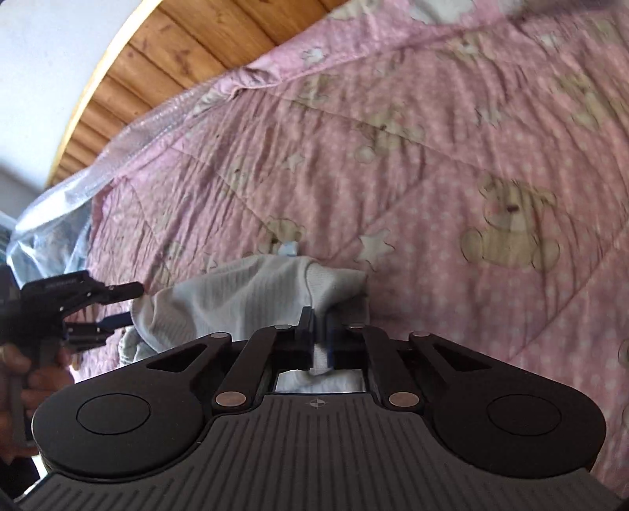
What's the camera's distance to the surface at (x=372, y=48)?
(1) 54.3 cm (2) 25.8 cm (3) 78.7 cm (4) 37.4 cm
2
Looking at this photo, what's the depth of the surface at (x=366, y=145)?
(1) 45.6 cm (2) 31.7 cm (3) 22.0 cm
3
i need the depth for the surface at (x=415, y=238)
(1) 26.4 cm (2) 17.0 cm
2
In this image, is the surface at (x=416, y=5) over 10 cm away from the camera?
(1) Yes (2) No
1
